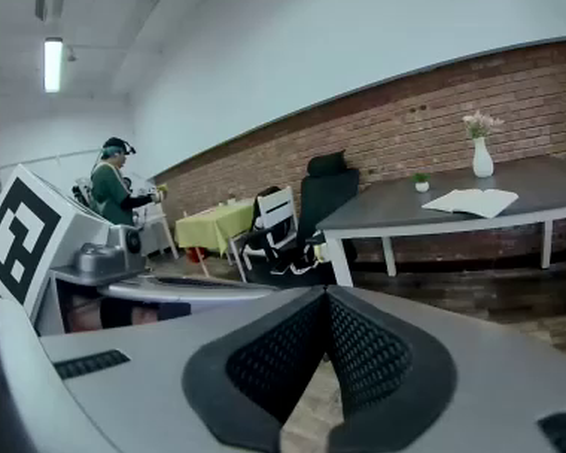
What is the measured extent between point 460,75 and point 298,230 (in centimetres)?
153.5

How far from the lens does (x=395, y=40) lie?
3.107ft

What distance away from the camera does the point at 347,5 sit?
3.282 ft

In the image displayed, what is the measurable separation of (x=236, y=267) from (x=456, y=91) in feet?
8.763

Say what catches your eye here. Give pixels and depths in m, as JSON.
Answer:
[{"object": "book", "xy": [472, 203], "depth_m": 0.605}]

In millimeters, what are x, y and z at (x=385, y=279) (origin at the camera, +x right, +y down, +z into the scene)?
(784, 445, 1684)

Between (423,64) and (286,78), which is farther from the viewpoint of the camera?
(286,78)

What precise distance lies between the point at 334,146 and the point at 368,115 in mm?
363

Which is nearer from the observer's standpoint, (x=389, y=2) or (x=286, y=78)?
(x=389, y=2)

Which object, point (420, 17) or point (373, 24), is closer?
point (420, 17)

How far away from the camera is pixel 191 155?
2624mm

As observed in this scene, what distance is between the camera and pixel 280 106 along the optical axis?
64.14 inches

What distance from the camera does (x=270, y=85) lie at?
161.5cm

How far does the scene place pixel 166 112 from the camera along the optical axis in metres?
2.731

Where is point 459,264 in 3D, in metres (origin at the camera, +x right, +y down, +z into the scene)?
(1.249, 0.338, 1.352)

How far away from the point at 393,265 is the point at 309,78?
5.157 feet

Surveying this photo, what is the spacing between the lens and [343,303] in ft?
0.308

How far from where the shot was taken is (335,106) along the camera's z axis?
1.480 m
